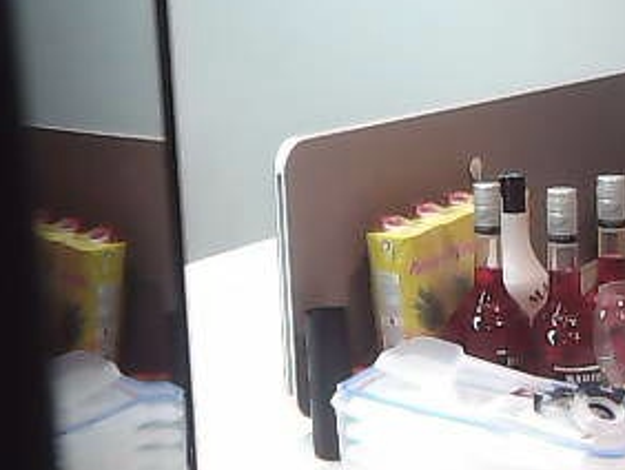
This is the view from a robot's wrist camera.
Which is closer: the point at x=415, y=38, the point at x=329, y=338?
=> The point at x=329, y=338.
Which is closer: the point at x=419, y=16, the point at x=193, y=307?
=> The point at x=193, y=307.
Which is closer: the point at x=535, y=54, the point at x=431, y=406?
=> The point at x=431, y=406.
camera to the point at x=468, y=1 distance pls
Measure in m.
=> 2.51 m.
